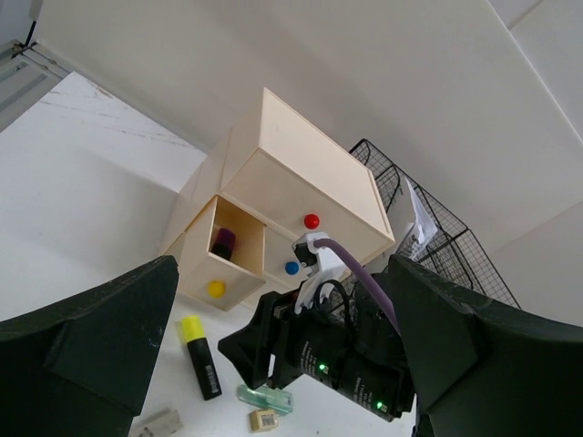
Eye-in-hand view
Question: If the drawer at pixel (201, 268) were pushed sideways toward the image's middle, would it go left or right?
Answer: right

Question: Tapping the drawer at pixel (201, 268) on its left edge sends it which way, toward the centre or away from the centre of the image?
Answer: toward the centre

